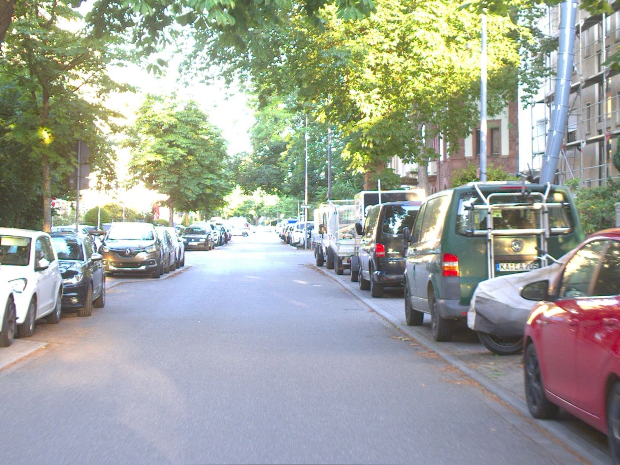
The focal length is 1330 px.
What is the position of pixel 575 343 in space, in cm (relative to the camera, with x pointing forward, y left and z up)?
(883, -176, -73)

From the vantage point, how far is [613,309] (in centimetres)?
797

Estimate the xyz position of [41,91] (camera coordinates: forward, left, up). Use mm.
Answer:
(33852, 6875, 3587)

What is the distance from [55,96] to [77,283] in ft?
42.1

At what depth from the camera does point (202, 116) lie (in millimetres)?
78789

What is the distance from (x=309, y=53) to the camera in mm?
46956

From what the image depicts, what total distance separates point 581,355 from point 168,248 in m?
29.5

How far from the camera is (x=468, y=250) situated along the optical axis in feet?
52.6

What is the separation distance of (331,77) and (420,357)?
84.1ft

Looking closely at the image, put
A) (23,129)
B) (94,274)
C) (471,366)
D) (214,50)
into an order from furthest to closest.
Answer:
(214,50) → (23,129) → (94,274) → (471,366)

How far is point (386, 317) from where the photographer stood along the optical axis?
21.8m

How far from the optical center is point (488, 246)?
16049mm

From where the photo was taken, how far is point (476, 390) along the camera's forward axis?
12.1 metres

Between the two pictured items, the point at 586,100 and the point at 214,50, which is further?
the point at 586,100

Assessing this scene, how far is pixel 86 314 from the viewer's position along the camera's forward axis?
22.5 metres

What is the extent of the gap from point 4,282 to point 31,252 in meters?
4.36

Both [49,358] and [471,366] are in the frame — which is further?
[49,358]

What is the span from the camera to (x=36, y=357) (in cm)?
1535

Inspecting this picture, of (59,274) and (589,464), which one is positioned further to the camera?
(59,274)

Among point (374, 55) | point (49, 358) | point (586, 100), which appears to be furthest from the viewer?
point (586, 100)

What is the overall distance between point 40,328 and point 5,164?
1882cm

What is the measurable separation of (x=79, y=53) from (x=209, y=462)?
2453cm

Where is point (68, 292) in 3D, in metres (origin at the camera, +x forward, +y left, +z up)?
(20.51, 3.75, -0.93)
